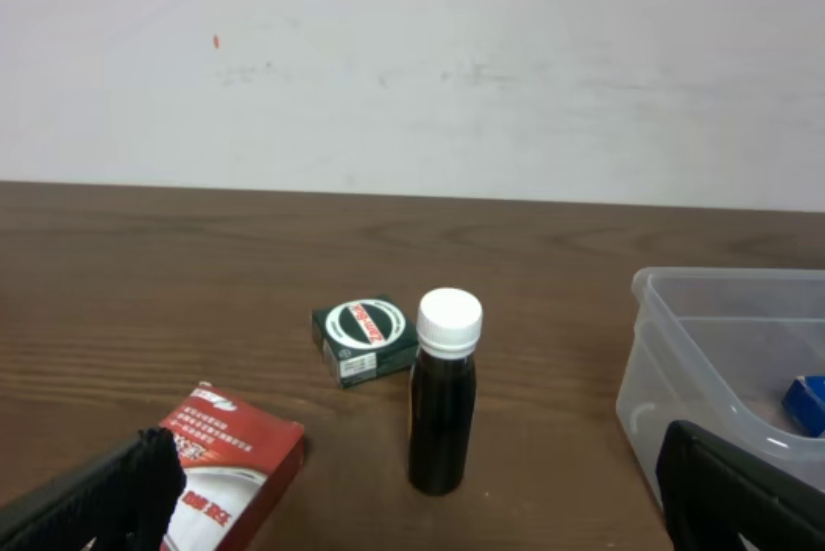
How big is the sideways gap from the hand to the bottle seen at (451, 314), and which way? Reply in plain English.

Around 0.020 metres to the right.

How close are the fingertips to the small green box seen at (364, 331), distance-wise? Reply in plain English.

Distance is 0.257 metres.

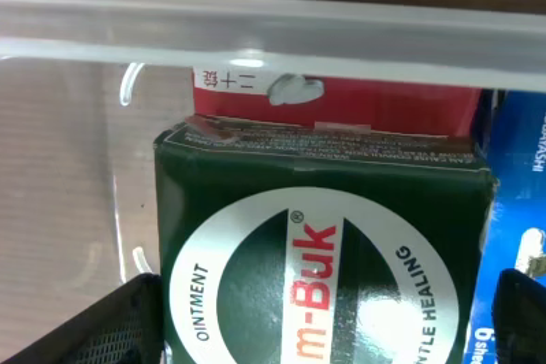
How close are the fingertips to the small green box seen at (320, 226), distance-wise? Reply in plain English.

Distance is 0.024 metres.

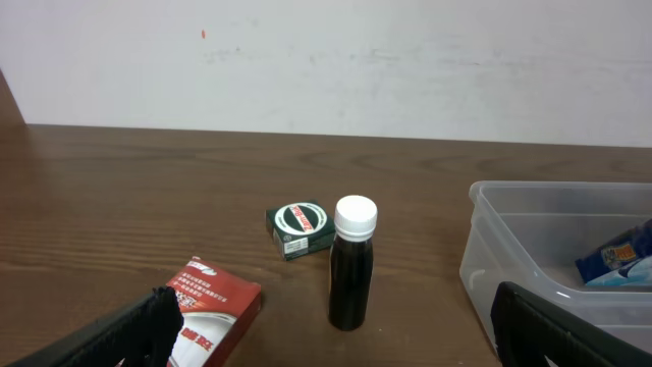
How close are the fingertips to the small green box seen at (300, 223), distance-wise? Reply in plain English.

Distance is 0.257 metres.

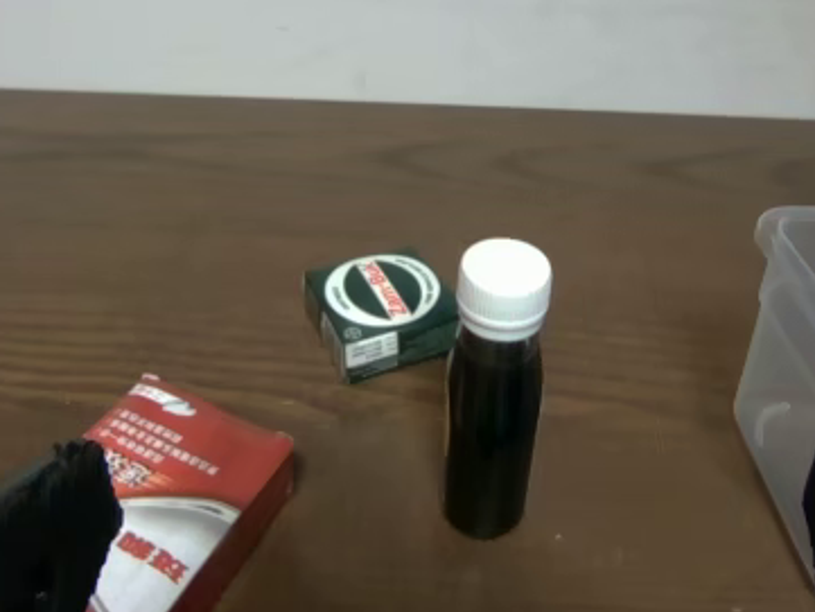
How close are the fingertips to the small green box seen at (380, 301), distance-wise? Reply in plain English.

Distance is 0.257 metres.

